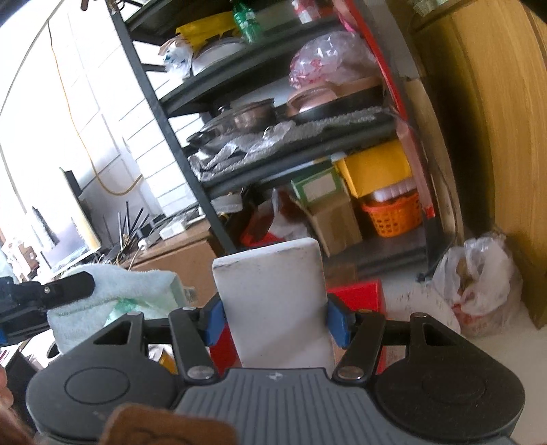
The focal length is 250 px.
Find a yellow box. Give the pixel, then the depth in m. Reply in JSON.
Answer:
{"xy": [376, 168], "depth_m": 0.621}

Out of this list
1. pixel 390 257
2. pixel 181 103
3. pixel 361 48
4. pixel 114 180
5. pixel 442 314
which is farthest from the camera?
pixel 114 180

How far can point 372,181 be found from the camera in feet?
2.08

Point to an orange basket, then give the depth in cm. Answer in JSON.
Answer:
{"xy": [393, 214], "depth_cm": 71.0}

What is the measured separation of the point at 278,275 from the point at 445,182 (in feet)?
2.01

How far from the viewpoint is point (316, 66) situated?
0.45 meters

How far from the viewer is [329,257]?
807 mm

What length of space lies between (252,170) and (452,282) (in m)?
0.57

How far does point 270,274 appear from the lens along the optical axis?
0.11 metres

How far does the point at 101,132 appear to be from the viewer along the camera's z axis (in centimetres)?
100.4

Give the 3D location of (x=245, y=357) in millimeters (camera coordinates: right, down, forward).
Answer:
(-15, 60, 118)

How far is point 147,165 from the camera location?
3.291ft

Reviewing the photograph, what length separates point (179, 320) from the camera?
83 millimetres

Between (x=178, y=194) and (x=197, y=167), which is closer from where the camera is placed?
(x=197, y=167)

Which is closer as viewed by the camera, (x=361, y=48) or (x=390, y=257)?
(x=361, y=48)

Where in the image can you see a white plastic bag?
[479, 281]

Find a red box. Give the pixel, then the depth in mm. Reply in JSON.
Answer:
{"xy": [359, 291], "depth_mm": 368}

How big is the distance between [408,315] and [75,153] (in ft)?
5.36

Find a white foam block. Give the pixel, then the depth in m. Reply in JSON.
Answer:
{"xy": [274, 301], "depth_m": 0.114}

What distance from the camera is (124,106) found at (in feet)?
2.85

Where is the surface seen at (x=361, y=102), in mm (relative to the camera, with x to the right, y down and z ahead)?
(193, -302, 490)

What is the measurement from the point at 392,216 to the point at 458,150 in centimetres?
36.5
